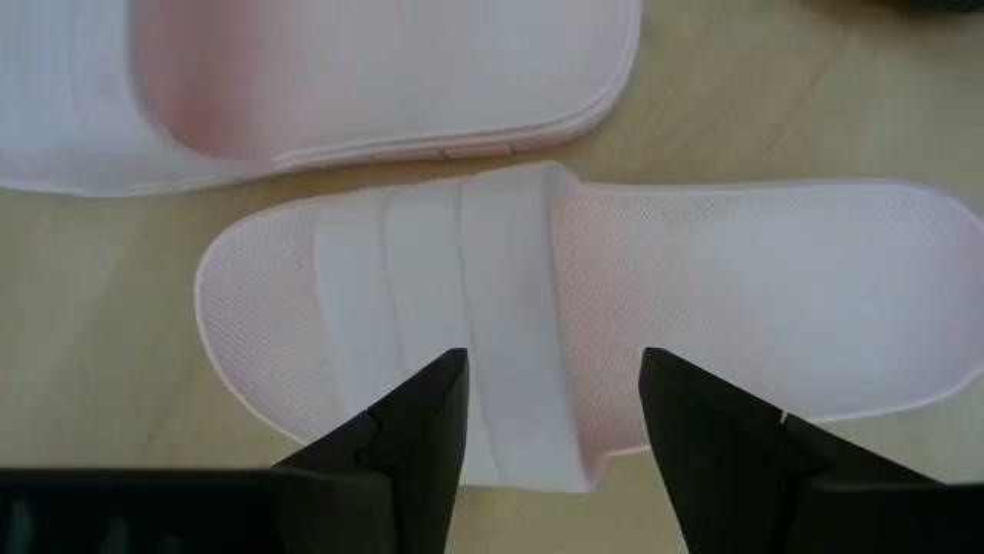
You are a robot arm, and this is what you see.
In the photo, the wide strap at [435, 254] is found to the left of the gripper.
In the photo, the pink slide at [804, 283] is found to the right of the gripper.
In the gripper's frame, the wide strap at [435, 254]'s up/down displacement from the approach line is 0.6 inches up.
